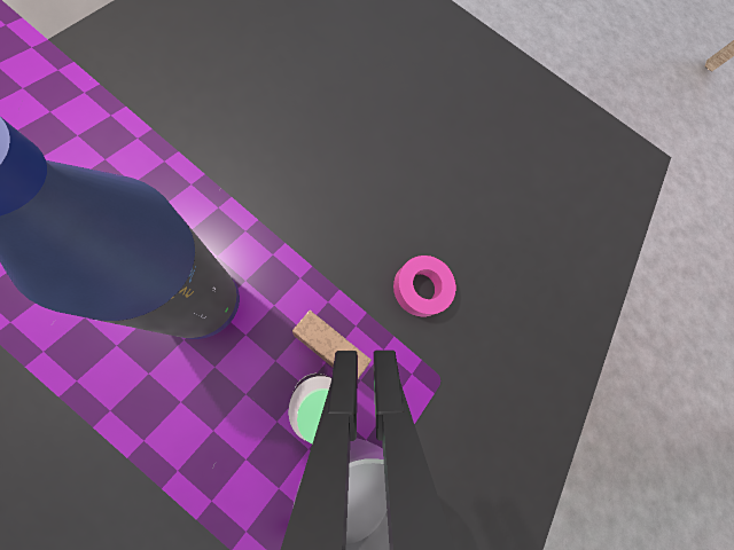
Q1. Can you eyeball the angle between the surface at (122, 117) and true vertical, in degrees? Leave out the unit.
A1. 90

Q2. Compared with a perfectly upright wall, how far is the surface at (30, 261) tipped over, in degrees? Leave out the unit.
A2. 26

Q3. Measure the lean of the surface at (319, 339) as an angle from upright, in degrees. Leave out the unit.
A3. 90

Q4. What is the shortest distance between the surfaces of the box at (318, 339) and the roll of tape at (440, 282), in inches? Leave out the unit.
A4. 3

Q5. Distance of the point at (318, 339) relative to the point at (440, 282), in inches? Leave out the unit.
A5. 6

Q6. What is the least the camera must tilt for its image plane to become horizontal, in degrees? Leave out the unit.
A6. 19

